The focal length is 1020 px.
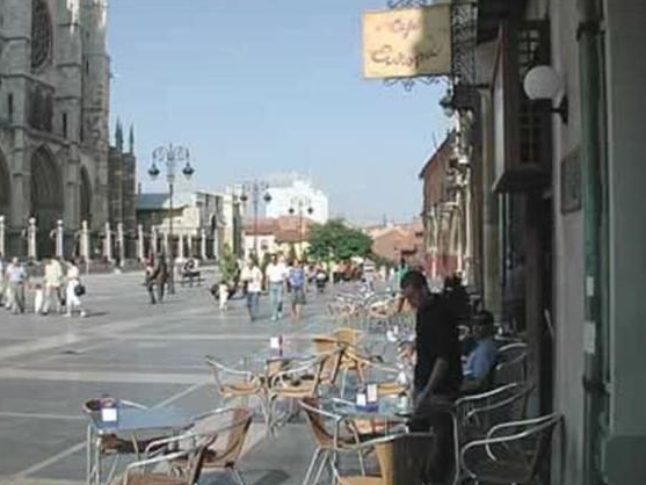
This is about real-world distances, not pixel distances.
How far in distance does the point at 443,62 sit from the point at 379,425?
5.98 meters

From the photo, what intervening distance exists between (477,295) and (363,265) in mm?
37055

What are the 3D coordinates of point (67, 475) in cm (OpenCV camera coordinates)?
(-145, 132, 579)

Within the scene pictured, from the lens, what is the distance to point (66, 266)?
10603 millimetres

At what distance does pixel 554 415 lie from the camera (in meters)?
5.80

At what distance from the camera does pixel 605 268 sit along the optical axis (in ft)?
15.5

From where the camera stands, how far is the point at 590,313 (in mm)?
4877

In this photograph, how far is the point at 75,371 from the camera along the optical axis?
1098 cm

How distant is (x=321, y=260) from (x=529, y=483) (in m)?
54.9

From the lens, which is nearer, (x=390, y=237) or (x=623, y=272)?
(x=623, y=272)

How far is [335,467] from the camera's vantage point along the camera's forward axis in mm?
5990

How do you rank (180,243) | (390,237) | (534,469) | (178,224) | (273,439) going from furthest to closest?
(390,237), (180,243), (178,224), (273,439), (534,469)

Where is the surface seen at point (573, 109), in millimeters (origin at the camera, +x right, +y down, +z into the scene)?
(1380, -731, 5614)

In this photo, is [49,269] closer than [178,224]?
Yes

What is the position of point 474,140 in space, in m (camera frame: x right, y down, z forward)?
(2.83, -1.89, 19.02)

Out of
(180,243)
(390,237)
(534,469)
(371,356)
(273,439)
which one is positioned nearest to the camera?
(534,469)

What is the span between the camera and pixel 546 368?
310 inches

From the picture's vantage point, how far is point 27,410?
432 cm

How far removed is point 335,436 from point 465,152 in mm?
17263

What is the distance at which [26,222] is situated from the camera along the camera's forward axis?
453 cm

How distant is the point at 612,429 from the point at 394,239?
63049 mm

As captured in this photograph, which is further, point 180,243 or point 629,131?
point 180,243

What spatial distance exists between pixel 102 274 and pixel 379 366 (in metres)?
8.54
